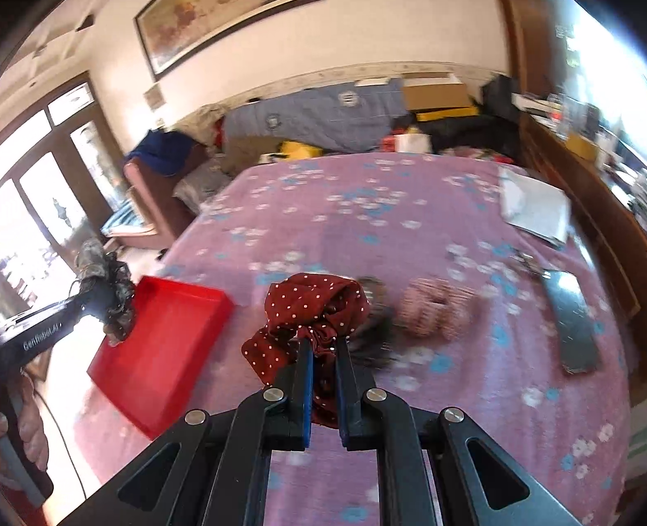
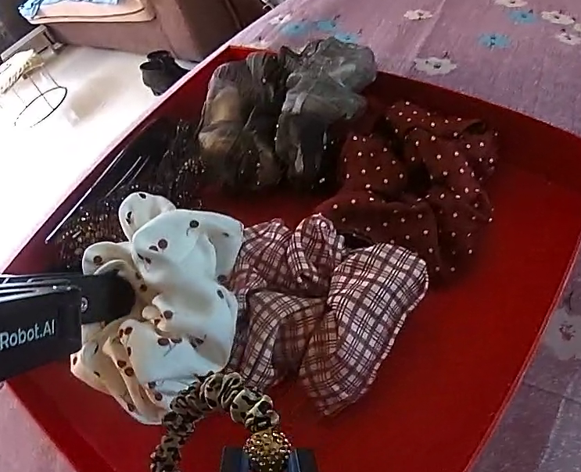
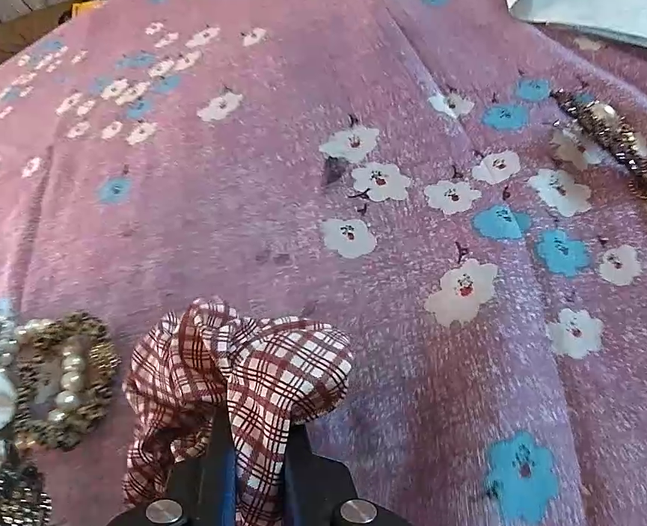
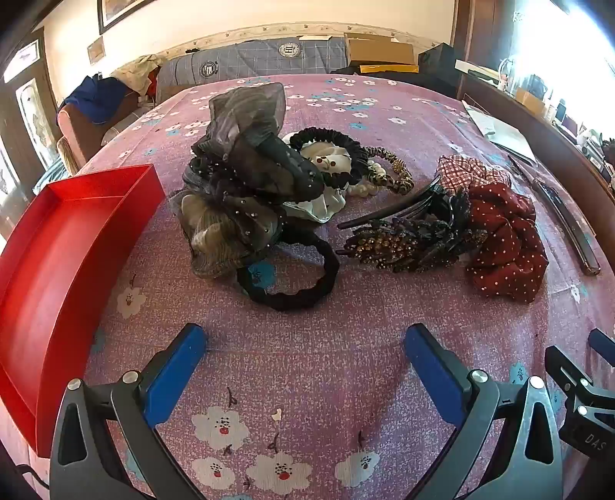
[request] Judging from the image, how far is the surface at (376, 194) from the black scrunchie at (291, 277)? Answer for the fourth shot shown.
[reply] around 0.3 ft
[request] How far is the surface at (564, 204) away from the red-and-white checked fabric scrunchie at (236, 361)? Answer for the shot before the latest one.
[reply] around 0.4 ft
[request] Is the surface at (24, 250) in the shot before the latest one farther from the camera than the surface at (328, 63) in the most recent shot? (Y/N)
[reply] N
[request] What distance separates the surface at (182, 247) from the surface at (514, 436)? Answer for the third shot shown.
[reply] around 0.5 ft
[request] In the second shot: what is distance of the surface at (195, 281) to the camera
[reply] around 0.5 ft
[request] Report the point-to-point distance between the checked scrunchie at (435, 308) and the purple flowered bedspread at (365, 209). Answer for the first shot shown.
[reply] around 0.8 ft
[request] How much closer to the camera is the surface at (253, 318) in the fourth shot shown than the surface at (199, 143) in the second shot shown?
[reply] 0.4 ft
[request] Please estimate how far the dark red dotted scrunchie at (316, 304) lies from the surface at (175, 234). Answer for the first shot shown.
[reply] around 6.7 ft
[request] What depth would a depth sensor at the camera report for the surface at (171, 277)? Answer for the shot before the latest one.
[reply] around 0.6 ft
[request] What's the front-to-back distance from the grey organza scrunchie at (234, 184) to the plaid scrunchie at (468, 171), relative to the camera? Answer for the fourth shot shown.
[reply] around 0.2 ft
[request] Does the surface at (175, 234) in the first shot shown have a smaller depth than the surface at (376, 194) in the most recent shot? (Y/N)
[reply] N
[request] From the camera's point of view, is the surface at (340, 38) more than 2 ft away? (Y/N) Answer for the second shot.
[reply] N
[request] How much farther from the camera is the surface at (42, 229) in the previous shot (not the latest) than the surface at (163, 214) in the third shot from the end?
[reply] 0.2 ft
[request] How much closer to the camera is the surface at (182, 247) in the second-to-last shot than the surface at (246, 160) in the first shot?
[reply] 4.7 ft
